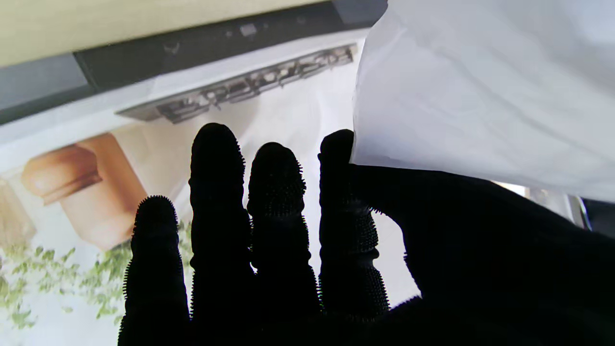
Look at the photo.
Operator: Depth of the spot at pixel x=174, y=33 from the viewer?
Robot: Roughly 0.415 metres.
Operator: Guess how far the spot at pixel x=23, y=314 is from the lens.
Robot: Roughly 0.278 metres.
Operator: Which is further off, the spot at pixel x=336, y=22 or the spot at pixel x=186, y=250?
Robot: The spot at pixel x=336, y=22.
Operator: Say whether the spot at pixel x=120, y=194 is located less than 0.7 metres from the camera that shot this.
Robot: Yes.
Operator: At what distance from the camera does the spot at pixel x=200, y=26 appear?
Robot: Roughly 0.434 metres.
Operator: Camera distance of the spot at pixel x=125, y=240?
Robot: Roughly 0.325 metres.
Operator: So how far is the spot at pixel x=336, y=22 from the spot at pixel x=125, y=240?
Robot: Roughly 0.560 metres.
